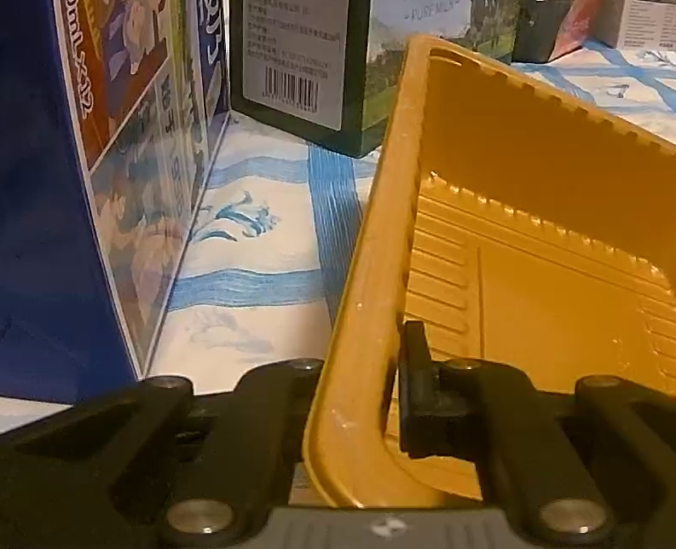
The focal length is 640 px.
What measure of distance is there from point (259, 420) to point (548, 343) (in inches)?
7.31

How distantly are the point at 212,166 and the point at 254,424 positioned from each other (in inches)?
13.33

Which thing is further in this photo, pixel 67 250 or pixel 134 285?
pixel 134 285

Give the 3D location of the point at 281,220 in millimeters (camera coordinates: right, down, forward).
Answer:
(-32, -31, 361)

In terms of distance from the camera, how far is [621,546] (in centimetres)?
5.8

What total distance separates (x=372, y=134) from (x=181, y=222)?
157mm

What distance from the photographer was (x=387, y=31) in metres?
0.387

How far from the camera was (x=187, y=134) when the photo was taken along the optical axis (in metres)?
0.330

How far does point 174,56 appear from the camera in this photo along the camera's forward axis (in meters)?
0.292

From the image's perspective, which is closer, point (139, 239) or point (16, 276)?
point (16, 276)

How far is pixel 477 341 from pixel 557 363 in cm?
3.6

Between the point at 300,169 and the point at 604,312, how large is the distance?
0.215m

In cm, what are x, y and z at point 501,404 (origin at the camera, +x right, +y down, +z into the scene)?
(2.4, 2.0, 9.0)

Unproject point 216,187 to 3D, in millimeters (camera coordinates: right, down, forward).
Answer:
(-75, -53, 385)

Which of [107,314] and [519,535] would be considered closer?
[519,535]

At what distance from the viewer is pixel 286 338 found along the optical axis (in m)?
0.289

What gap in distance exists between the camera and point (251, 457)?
7.7cm

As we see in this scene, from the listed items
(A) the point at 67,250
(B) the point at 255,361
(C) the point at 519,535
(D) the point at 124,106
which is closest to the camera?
(C) the point at 519,535

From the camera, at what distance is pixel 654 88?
573 millimetres

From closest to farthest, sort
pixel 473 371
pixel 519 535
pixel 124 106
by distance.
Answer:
pixel 519 535 → pixel 473 371 → pixel 124 106

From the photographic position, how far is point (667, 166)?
0.300 meters

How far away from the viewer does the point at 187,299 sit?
306mm

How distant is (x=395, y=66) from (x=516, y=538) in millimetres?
391
